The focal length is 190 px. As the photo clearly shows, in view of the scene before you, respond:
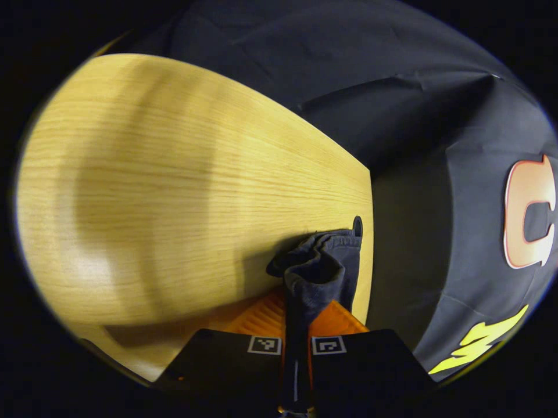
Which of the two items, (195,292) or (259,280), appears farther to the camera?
(259,280)

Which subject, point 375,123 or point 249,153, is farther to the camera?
point 375,123

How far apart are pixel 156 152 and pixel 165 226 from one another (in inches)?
1.71

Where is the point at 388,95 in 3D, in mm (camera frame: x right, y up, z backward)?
(246, 310, -302)

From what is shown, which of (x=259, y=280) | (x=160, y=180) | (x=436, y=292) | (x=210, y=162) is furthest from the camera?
(x=436, y=292)

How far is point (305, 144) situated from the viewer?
18.7 centimetres

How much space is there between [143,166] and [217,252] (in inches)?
2.72

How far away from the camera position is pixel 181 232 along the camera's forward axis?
0.290 feet

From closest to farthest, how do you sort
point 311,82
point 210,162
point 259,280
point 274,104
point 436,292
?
1. point 210,162
2. point 259,280
3. point 274,104
4. point 436,292
5. point 311,82

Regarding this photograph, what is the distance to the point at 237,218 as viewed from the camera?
118mm

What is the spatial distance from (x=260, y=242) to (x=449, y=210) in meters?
0.363

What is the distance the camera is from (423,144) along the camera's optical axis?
28.3 cm

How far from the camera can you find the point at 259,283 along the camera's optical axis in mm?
126

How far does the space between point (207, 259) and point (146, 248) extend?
0.122 ft

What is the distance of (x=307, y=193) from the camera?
18.3cm

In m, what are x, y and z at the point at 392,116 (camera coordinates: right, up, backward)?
(0.256, 0.248, -0.322)

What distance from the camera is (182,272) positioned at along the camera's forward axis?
86 millimetres

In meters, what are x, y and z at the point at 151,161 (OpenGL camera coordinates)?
(-0.066, 0.028, -0.076)

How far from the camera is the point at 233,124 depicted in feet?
0.379

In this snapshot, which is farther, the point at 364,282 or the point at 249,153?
the point at 364,282

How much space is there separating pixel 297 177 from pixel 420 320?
1.478ft

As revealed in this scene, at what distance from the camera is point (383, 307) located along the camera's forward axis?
336mm

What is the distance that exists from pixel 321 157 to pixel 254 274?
16.6 cm
